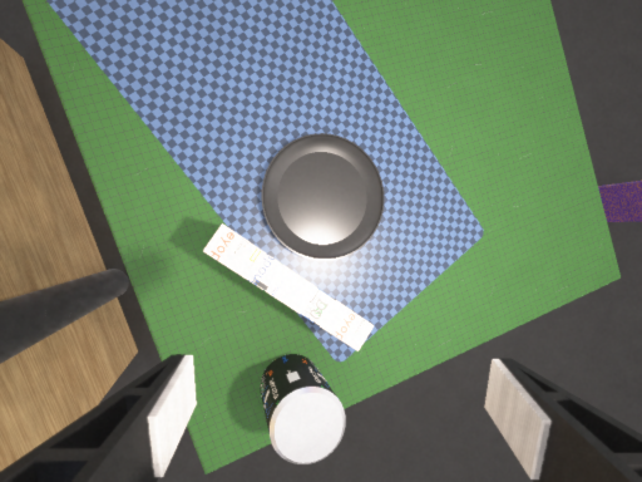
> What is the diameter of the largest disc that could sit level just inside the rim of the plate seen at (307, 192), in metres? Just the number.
0.15
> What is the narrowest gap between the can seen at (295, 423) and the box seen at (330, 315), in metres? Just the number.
0.05
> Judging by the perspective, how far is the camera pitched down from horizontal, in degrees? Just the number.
76
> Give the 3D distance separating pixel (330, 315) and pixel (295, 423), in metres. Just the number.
0.10
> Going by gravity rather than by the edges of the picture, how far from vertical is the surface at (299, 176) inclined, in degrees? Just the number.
90
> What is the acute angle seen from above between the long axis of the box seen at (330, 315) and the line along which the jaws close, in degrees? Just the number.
33
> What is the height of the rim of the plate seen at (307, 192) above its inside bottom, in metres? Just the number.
0.01
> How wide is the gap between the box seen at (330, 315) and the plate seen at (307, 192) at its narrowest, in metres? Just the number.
0.02
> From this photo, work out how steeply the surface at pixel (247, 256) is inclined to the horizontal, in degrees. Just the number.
0
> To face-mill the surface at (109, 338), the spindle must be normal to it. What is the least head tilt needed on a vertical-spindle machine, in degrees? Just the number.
90
